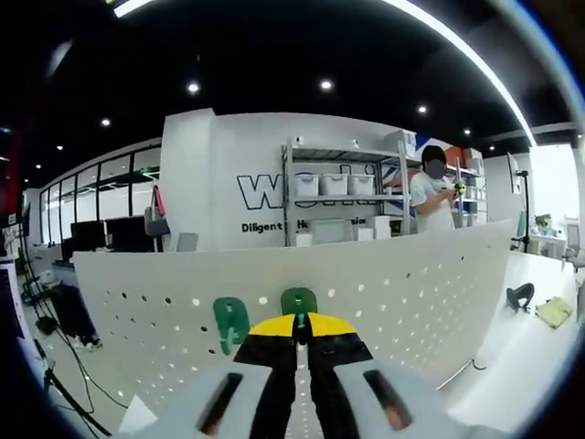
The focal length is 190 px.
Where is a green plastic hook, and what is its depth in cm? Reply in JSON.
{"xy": [299, 300], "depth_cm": 12.4}
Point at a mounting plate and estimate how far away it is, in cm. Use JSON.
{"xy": [384, 283], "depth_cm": 14.9}
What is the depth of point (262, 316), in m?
0.133
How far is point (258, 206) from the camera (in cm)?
250.1
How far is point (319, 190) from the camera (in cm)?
215.0
